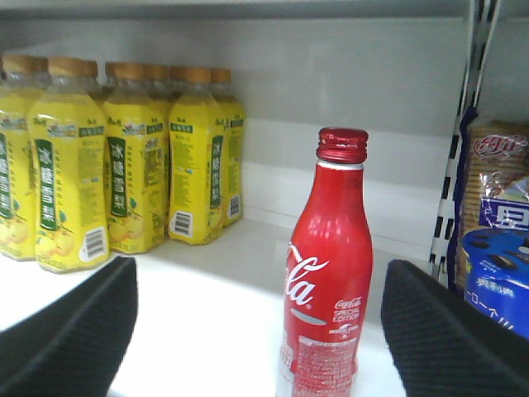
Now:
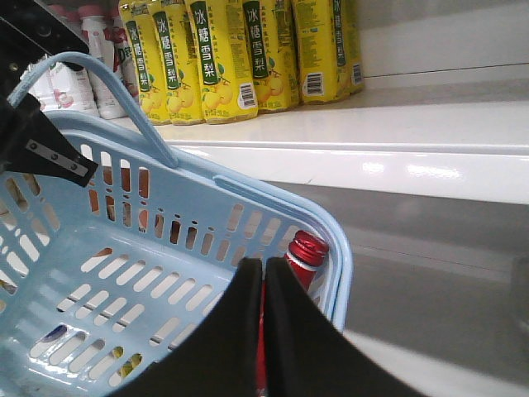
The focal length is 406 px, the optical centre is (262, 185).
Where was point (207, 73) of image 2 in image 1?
[45, 215]
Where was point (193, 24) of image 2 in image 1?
[35, 159]
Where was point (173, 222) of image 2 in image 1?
out of view
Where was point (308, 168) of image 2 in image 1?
out of view
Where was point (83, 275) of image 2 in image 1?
out of view
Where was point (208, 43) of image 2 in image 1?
[51, 186]
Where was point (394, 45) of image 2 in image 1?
[275, 185]
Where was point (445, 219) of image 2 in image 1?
hidden
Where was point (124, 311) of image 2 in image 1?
out of view
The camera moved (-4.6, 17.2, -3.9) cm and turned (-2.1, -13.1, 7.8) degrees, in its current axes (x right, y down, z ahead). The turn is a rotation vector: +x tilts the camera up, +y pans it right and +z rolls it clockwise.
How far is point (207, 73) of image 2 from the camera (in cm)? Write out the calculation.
Same point in image 1: (45, 215)
Lens distortion: small
With the camera's turn undone = (45, 215) rotated by (2.1, 13.1, -7.8) degrees = (158, 219)
Shift in y = 219 - 73 = 146 px
Pixels from centre = 219 - 185 = 34 px
Depth = (focal length * move down - pixels from centre * move ahead) / shift = (406 * 17.2 - 34 * (-3.9)) / 146 = (6983.2 - (-132.6)) / 146 = 7115.8 / 146 = 48.7 cm
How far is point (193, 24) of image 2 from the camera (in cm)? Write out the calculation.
Same point in image 1: (35, 159)
Lens distortion: small
With the camera's turn undone = (35, 159) rotated by (2.1, 13.1, -7.8) degrees = (142, 169)
Shift in y = 169 - 24 = 145 px
Pixels from centre = 169 - 185 = -16 px
Depth = (focal length * move down - pixels from centre * move ahead) / shift = (406 * 17.2 - (-16) * (-3.9)) / 145 = (6983.2 - 62.4) / 145 = 6920.8 / 145 = 47.7 cm
